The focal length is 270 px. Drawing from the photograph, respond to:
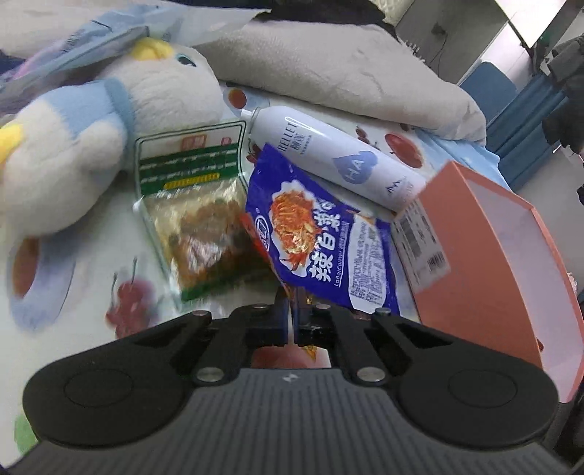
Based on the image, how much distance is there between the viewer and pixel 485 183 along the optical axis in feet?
0.915

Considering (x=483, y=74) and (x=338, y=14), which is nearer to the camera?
(x=338, y=14)

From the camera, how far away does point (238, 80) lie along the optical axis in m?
0.347

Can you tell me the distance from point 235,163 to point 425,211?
0.199 meters

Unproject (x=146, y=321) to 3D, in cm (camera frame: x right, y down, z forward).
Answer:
(-10.1, 6.4, 16.3)

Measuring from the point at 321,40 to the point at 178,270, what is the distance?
460 millimetres

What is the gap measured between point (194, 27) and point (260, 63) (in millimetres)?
150

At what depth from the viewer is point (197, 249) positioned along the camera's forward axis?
19.8 centimetres

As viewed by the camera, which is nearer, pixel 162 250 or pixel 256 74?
pixel 162 250

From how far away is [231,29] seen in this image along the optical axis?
9.03 inches

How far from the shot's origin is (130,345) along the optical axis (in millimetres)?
65

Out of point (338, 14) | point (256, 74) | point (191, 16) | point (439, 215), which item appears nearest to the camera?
point (191, 16)

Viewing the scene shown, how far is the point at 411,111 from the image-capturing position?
45.0 centimetres

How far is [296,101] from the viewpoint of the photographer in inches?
15.37

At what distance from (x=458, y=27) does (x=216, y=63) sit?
2.076 m

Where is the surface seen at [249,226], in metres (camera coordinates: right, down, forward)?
(-0.029, -0.003, 0.191)

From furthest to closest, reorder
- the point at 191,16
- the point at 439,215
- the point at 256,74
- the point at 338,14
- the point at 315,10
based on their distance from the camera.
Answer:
1. the point at 338,14
2. the point at 315,10
3. the point at 256,74
4. the point at 439,215
5. the point at 191,16

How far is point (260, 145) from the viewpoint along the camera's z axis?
28.2 centimetres

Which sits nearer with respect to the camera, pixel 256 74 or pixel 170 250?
pixel 170 250

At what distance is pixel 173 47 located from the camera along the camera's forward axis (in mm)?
176

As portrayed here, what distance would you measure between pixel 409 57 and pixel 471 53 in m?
1.342

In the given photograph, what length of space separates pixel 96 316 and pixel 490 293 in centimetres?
31.0

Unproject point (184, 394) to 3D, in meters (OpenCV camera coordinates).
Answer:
(-0.024, 0.037, 0.051)
